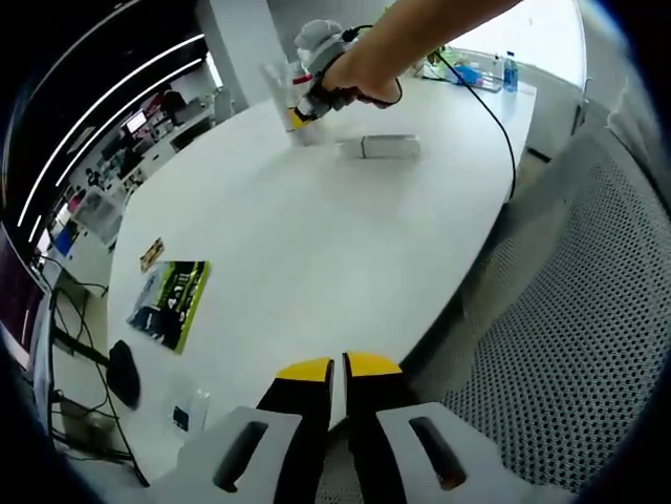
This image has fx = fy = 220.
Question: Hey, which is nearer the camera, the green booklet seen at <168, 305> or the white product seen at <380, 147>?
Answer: green booklet

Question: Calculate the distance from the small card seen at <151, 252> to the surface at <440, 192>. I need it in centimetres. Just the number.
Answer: 47.3

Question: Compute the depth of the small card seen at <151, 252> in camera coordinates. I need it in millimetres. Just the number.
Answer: 301

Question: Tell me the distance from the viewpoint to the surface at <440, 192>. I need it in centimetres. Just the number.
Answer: 23.4

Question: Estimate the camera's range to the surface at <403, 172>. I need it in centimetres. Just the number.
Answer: 27.0

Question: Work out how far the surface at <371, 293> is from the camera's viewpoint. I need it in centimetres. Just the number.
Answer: 17.9

